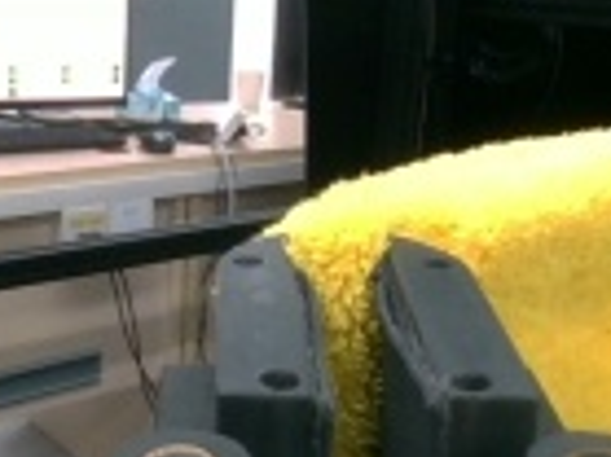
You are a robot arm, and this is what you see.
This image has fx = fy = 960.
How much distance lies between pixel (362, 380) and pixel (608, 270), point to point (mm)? ~61 mm
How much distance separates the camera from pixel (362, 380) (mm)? ~101 mm
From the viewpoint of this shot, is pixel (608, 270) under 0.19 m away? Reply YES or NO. YES
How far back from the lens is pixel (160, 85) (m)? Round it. ~1.93 m
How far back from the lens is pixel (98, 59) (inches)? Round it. ~72 in
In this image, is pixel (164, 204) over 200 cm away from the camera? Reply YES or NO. NO
